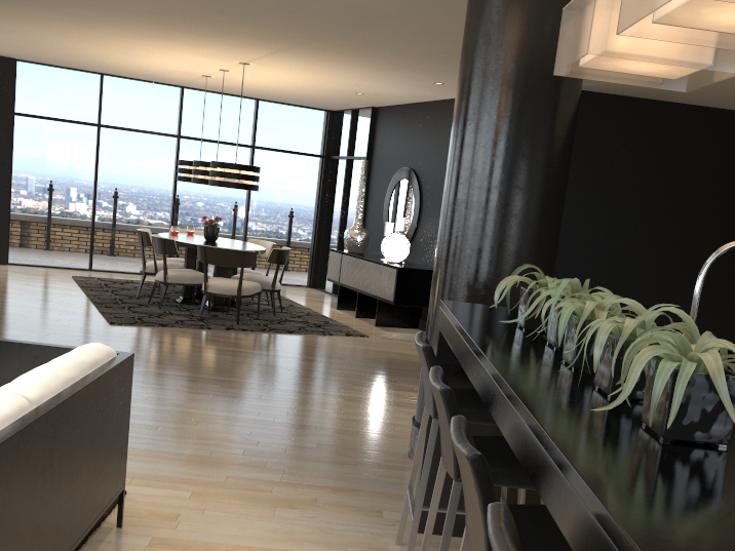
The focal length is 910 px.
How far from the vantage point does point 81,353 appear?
130 inches

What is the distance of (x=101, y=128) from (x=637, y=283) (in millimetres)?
7881

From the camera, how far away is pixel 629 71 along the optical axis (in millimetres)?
3553

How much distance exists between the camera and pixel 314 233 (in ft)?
47.0

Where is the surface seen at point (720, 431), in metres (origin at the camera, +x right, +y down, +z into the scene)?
(0.70, 0.31, 1.76)

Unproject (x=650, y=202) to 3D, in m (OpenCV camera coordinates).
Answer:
(2.76, -0.71, 8.87)

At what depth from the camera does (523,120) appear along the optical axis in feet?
16.4

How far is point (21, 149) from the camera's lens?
12.7m

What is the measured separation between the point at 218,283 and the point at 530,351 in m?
7.20

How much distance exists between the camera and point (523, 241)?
5.09 metres

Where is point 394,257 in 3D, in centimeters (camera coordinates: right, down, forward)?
(32, -21, 1078)

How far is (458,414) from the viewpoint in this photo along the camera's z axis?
264cm

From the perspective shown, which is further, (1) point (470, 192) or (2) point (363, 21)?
(2) point (363, 21)

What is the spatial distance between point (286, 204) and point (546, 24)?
31.0ft

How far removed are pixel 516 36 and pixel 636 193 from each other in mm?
4362

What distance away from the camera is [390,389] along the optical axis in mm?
7237

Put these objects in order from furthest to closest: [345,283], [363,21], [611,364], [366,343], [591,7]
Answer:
[345,283] > [366,343] > [363,21] > [591,7] > [611,364]

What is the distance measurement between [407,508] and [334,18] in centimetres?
420

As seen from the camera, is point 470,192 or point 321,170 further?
point 321,170

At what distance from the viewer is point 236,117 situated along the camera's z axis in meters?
13.7

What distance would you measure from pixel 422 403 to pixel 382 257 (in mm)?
6724

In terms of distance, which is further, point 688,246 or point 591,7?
point 688,246

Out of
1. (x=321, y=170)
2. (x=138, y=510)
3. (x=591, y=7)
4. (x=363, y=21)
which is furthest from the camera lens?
(x=321, y=170)
